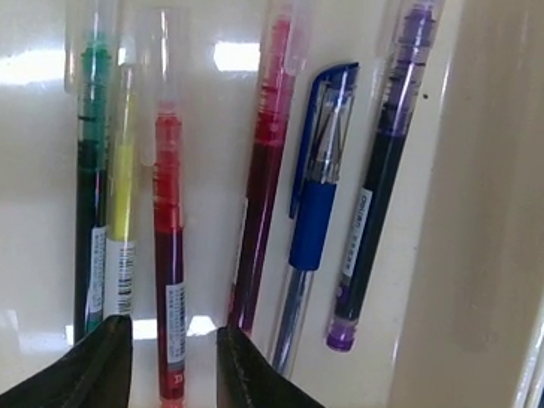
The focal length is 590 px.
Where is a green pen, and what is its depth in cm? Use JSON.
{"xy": [93, 36], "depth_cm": 17.0}
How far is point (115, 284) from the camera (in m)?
0.199
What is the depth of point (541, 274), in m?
0.135
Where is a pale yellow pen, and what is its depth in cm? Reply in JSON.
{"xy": [123, 153], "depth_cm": 18.2}
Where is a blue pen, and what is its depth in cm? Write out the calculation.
Pixel: (332, 90)
Opposite edges: (290, 213), (327, 220)
Span in the image = sqrt((327 - 290)^2 + (220 - 213)^2) = 38 px
Real span: about 1.2 cm
Distance = focal length * real span / span in the image = 590 * 1.2 / 38 = 18.6 cm
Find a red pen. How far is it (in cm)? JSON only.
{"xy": [162, 53], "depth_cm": 17.3}
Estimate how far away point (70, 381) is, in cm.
9.8
